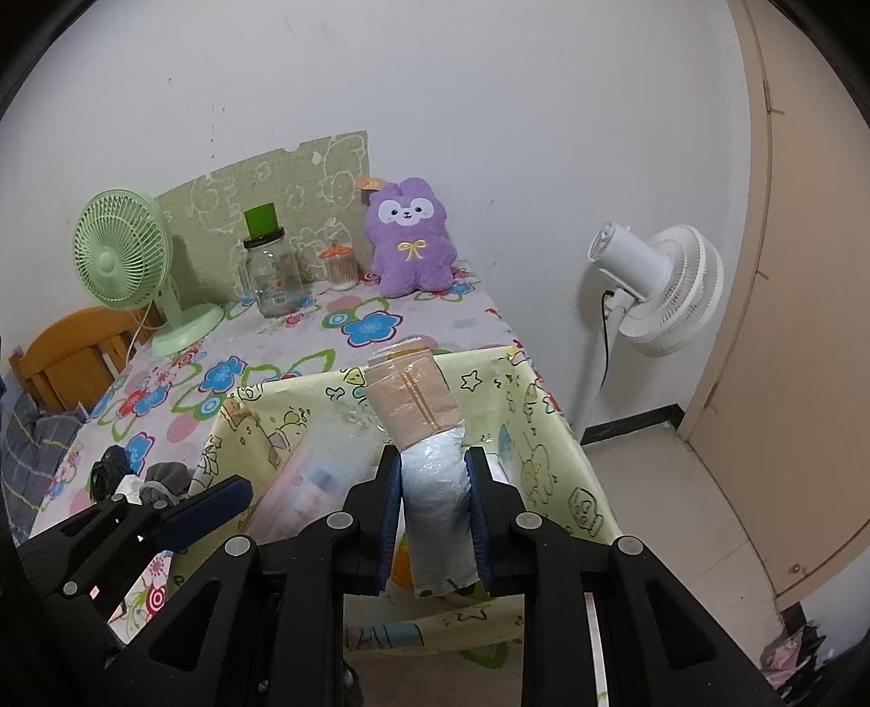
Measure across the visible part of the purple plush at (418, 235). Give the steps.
Physical span ~ 12.2 cm
Opposite edges: (372, 244), (446, 230)
Apparent span = sqrt((446 - 372)**2 + (244 - 230)**2) = 75 px
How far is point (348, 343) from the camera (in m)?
0.420
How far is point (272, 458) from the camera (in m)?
0.217
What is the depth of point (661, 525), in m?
0.825
